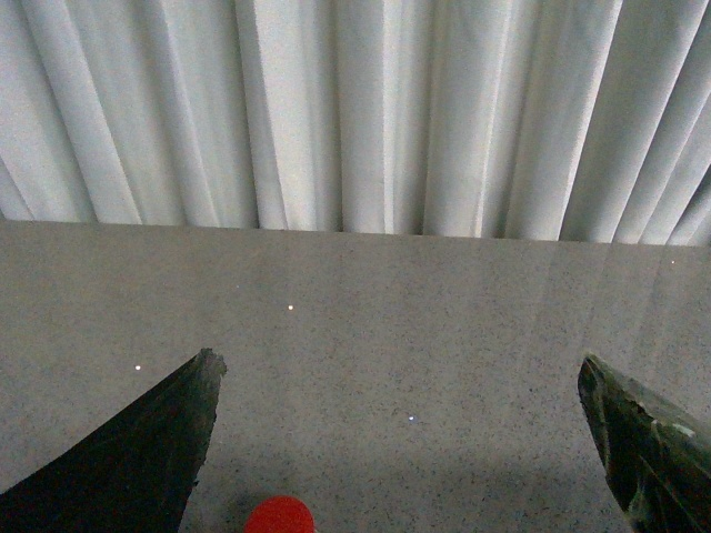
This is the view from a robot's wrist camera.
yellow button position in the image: not in view
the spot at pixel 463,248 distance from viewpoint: 671 mm
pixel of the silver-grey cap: not found
